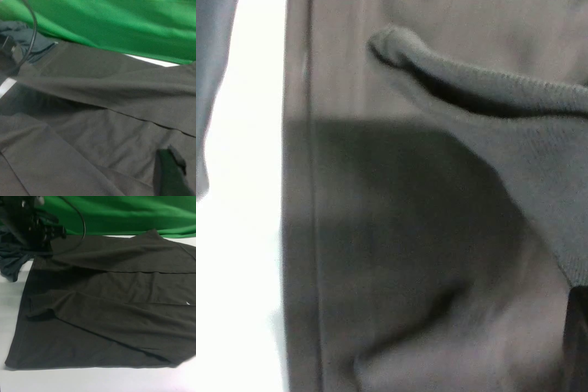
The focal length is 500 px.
pixel (583, 353) range from camera:
99 mm.
pixel (438, 221) depth value:
212 mm.
nearest to cam (pixel (537, 143)|pixel (238, 305)):
Pixel (537, 143).
pixel (269, 145) distance from viewpoint:
202 mm.
